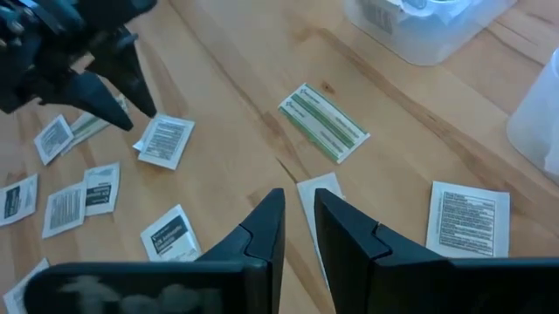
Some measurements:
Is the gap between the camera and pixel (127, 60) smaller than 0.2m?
nope
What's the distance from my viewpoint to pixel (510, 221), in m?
roughly 0.204m
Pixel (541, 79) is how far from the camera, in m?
roughly 0.173m
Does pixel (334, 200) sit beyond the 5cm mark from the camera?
yep
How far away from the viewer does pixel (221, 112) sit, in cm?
roughly 30.9cm
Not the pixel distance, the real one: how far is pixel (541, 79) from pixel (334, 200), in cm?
roughly 17.5cm
